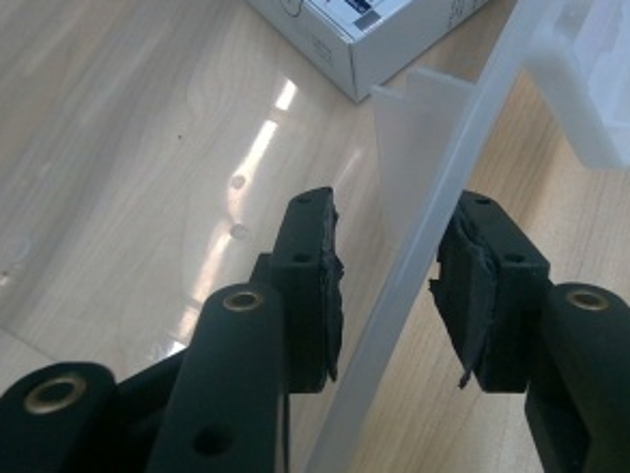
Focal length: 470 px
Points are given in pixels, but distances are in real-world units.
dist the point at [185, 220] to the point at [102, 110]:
6.9 centimetres.
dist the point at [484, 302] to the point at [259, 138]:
14.0 centimetres.
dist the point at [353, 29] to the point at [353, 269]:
8.6 centimetres.
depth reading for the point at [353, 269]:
17.1 centimetres.
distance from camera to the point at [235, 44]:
21.5 centimetres.
